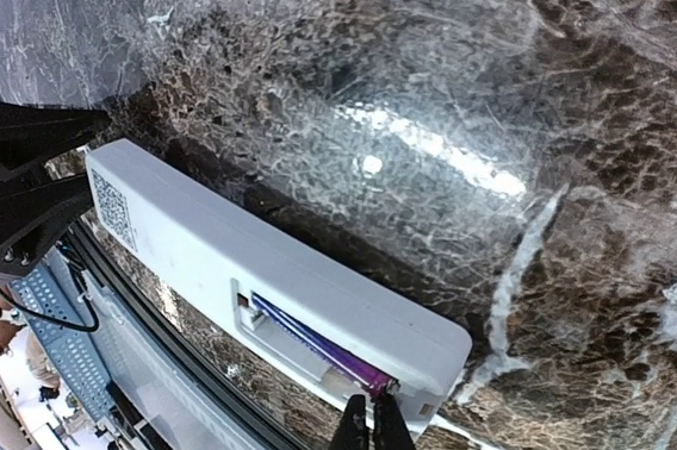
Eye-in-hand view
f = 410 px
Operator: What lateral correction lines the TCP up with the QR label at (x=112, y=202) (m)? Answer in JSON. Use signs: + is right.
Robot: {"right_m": -0.094}
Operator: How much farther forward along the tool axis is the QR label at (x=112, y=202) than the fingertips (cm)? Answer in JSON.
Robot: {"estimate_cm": 5.3}
